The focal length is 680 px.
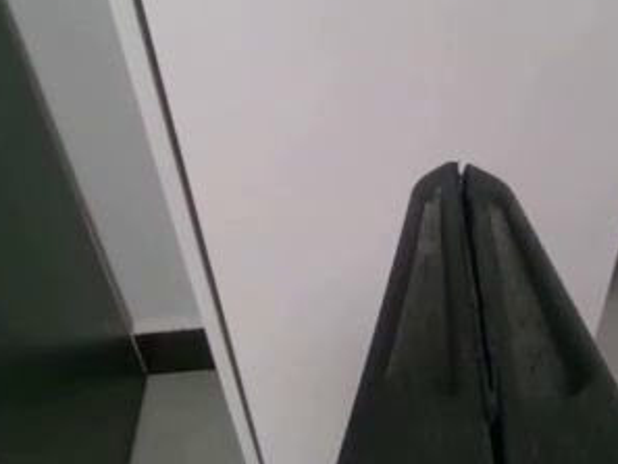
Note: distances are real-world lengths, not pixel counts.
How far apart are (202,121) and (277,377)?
195mm

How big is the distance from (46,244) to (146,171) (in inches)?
4.47

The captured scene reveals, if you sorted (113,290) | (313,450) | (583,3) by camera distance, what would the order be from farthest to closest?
(113,290) > (313,450) > (583,3)

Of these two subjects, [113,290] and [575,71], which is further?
[113,290]

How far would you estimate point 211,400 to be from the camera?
803 millimetres

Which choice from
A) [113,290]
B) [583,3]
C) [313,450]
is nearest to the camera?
[583,3]

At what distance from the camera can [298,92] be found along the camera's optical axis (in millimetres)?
306

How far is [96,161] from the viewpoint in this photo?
0.66 meters

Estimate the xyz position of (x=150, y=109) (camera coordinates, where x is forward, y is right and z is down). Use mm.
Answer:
(313, -69, -55)

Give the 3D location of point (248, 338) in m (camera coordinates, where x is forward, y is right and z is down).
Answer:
(0.418, -0.035, 0.063)

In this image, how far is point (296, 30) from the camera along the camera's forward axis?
0.29m

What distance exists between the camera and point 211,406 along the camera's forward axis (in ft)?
2.61

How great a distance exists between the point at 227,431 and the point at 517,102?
1.880 feet

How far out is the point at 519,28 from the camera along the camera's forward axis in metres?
0.28

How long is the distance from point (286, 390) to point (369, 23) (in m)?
0.26

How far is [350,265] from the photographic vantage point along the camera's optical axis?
14.91 inches

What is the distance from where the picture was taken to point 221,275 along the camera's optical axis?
38.2 cm

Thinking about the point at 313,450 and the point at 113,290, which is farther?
the point at 113,290

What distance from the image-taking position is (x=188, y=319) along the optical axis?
0.80 metres

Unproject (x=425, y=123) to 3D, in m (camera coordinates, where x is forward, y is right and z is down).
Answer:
(0.317, 0.055, -0.051)

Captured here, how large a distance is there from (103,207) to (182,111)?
16.14 inches

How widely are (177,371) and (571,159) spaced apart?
24.13 inches
